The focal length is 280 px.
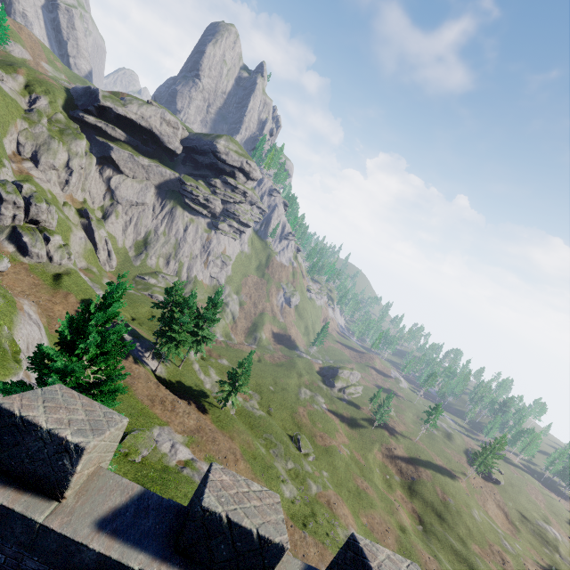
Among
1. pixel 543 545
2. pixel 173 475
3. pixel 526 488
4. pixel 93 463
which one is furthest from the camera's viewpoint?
pixel 526 488

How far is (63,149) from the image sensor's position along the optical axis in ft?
195

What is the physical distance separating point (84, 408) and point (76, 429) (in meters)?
0.72

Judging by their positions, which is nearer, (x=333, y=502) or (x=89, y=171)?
(x=333, y=502)

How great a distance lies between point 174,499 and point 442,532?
55.4m

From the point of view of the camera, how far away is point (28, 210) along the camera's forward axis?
38500mm

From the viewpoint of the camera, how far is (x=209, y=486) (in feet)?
13.8

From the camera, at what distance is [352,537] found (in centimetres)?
505

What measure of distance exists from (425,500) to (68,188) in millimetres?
97146

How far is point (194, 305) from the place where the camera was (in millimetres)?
38125

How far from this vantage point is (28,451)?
3.71 meters

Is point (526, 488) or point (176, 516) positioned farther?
point (526, 488)

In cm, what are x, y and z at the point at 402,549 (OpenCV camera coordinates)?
(1705, 3858, 4150)

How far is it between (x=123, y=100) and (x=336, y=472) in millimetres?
94905

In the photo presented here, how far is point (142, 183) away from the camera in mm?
73688

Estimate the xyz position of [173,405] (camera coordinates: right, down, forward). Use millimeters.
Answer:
(-13849, 14953, 35312)

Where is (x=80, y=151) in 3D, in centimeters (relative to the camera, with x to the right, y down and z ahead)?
(-4424, -2882, 6169)

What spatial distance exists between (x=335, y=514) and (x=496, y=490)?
62715 millimetres

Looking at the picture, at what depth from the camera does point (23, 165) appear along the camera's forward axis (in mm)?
53906

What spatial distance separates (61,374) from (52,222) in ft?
135

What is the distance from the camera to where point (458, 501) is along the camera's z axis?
5981cm

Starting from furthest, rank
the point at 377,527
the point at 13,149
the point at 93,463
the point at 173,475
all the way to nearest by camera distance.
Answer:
the point at 13,149 → the point at 377,527 → the point at 173,475 → the point at 93,463

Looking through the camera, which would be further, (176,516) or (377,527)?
(377,527)
